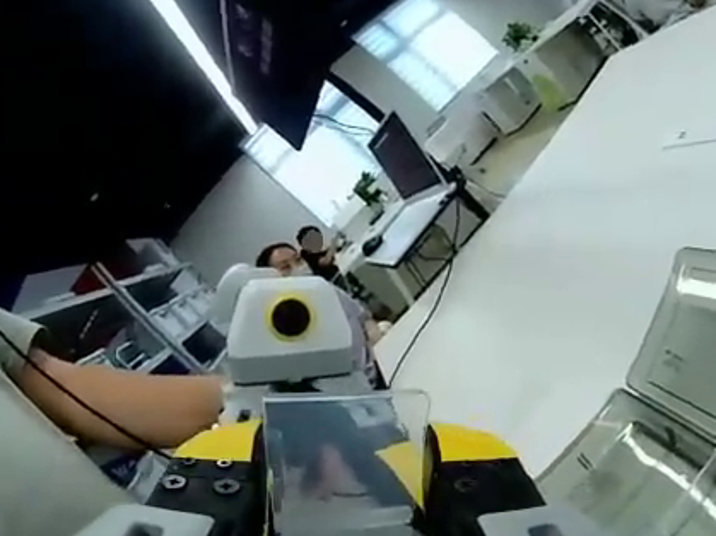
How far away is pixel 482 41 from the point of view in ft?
13.033

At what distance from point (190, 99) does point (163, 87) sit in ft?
1.434

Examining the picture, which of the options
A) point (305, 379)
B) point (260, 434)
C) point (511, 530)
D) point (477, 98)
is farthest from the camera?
point (477, 98)

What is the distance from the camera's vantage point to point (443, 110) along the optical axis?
4.209 metres

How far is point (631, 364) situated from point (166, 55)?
3.151m

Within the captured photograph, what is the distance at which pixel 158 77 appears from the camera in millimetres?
2324

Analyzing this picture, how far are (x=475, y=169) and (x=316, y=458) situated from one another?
4595mm

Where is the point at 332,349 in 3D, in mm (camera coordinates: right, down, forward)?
(-15, 49, 213)

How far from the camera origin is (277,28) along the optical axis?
2.135 ft

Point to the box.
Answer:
(672, 473)

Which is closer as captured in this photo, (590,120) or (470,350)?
(470,350)

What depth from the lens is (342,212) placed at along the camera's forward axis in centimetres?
293.0

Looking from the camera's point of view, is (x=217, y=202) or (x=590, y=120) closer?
(x=590, y=120)

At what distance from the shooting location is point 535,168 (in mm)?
816

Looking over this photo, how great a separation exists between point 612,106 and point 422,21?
4468 millimetres

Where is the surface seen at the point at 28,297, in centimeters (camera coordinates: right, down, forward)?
(-249.8, 23.6, 188.0)

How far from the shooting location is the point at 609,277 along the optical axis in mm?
358

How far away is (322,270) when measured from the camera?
10.256 feet

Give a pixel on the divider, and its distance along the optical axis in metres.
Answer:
(342, 485), 0.086 metres
